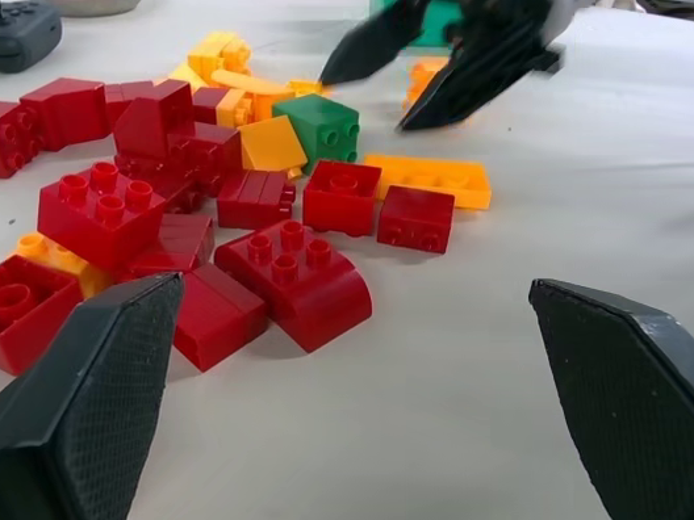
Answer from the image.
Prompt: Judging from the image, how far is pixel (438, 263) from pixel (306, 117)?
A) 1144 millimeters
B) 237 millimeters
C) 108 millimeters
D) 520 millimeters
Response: C

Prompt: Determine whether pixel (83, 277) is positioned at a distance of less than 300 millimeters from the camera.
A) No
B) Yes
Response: B

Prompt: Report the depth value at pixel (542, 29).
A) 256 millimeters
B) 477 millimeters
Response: A

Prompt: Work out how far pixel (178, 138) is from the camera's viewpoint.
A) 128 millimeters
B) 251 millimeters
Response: B

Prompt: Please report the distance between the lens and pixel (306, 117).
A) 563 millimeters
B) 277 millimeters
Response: B

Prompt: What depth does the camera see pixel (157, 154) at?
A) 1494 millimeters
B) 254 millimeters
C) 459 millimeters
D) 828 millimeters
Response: B

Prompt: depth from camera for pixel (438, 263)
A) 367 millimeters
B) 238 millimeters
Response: B

